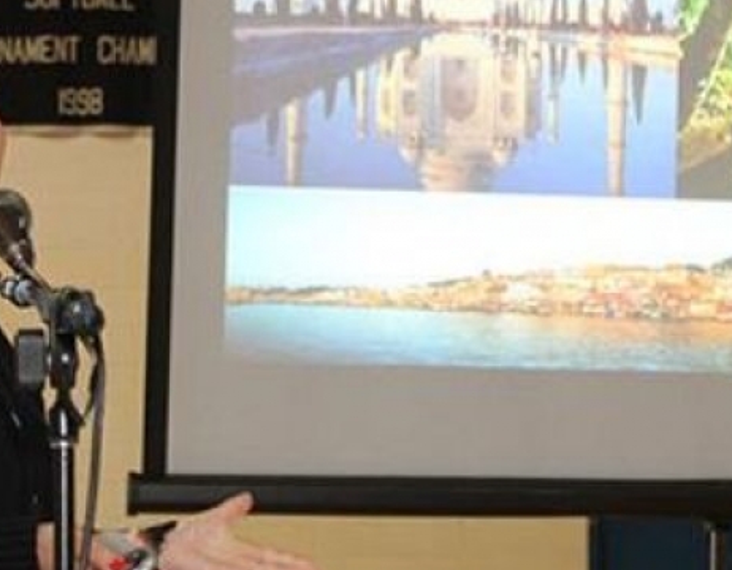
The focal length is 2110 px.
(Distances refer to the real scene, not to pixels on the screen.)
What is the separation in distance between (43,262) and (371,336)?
8.28 ft

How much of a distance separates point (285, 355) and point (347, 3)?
62 cm

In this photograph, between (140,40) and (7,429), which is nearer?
(7,429)

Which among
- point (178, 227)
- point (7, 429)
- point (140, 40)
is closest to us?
point (7, 429)

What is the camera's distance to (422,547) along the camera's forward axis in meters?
6.08

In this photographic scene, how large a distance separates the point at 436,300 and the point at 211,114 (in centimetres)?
49

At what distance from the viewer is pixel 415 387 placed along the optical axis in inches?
141

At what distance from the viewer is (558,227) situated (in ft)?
11.8

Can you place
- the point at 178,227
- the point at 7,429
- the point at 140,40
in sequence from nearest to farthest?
the point at 7,429
the point at 178,227
the point at 140,40

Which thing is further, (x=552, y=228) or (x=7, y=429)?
(x=552, y=228)

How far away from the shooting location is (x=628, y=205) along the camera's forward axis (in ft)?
11.9

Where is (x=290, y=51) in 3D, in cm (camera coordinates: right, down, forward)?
(-13, -40, 361)

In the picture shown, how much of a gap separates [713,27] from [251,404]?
103 centimetres

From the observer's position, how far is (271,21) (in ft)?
11.8

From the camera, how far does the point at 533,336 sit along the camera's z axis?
11.8 feet

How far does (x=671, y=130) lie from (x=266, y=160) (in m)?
0.70

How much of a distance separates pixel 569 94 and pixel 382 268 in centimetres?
45

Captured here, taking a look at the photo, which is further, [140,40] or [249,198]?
[140,40]

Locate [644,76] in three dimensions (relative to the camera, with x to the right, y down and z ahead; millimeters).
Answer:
(478, -359, 3667)

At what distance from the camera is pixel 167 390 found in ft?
11.6

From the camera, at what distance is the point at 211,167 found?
3555 millimetres

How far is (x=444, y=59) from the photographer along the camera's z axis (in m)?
3.65

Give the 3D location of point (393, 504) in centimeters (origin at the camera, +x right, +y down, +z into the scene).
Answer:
(5, 36, 350)
